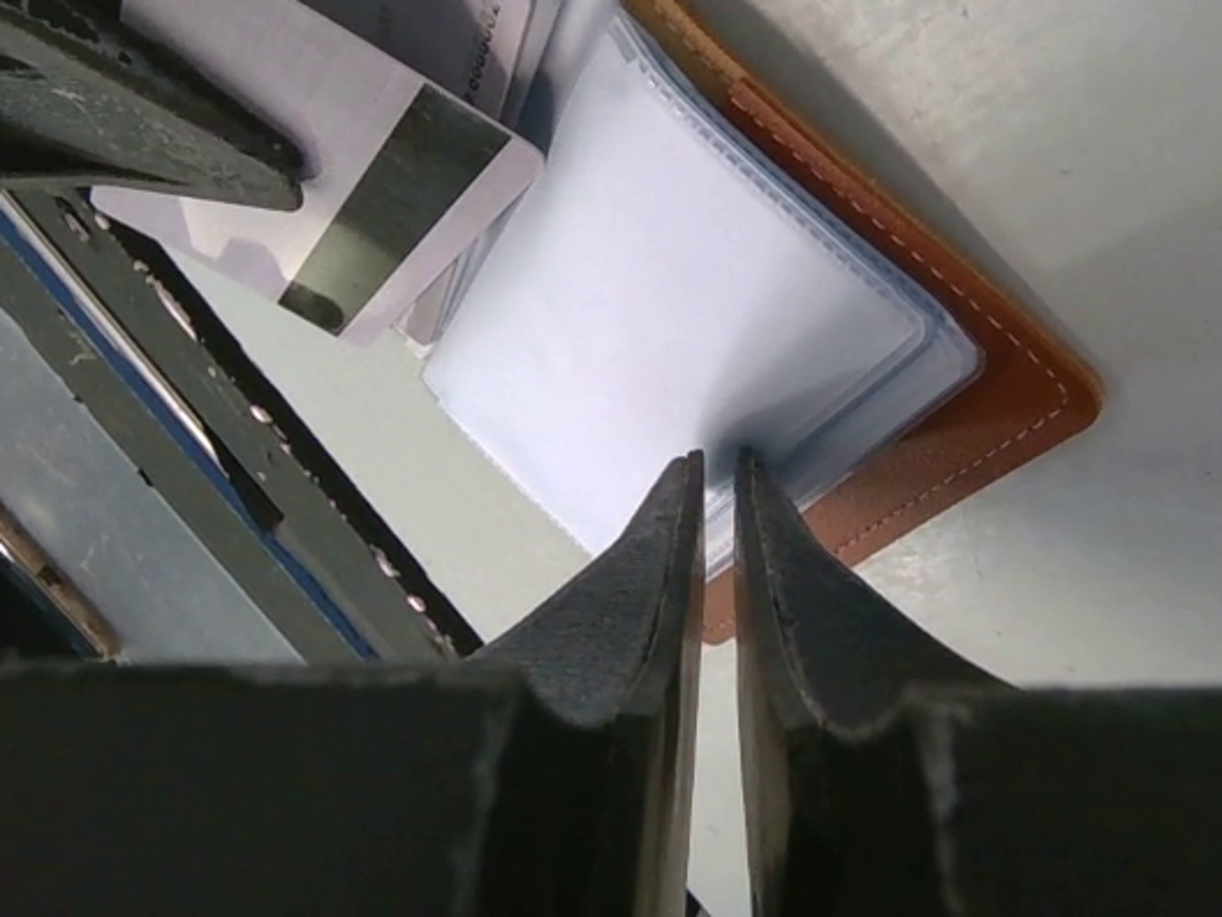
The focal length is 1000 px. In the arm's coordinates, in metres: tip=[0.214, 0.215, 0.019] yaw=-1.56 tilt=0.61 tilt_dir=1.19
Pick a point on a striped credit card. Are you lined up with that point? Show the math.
Striped credit card: pixel (346, 114)
Going straight down, the gripper lands at: (756, 435)
Error right in the picture ≈ -0.057 m
Error up in the picture ≈ 0.047 m
Picture right, in the arm's axes = (cos(yaw), sin(yaw)) = (cos(-1.56), sin(-1.56)) = (0.011, -1.000)
Picture up, in the arm's axes = (-sin(yaw), cos(yaw)) = (1.000, 0.011)
Move = error right · picture right + error up · picture up = -0.057 · (0.011, -1.000) + 0.047 · (1.000, 0.011) = (0.046, 0.058) m
Goal = tip + move = (0.214, 0.215) + (0.046, 0.058) = (0.260, 0.273) m
Distance to move = √(0.046² + 0.058²) = 0.074 m
Lined up (within 0.02 m)? 0.074 ≥ 0.02, so no
